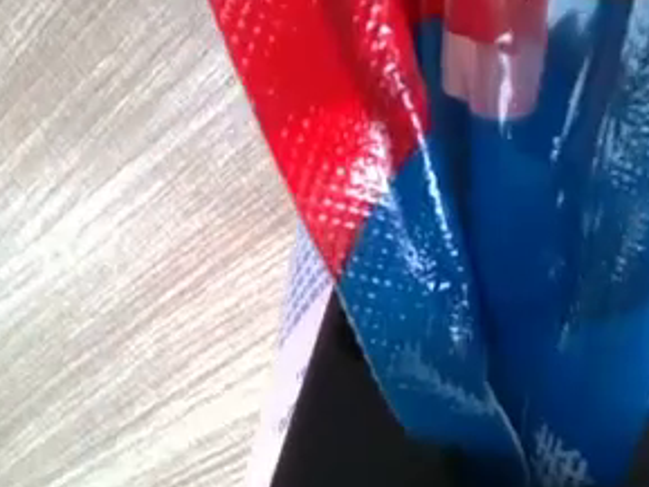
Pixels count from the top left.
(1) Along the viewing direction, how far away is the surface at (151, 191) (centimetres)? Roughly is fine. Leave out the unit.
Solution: 23
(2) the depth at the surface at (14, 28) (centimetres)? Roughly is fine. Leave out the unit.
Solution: 23
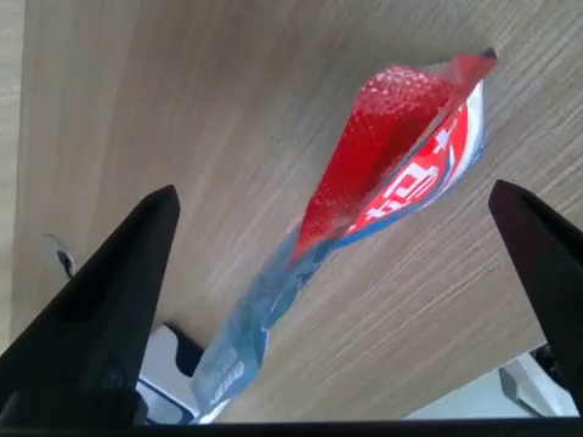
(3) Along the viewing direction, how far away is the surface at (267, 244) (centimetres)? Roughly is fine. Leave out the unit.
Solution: 33
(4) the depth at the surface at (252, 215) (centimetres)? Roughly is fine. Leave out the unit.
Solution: 32
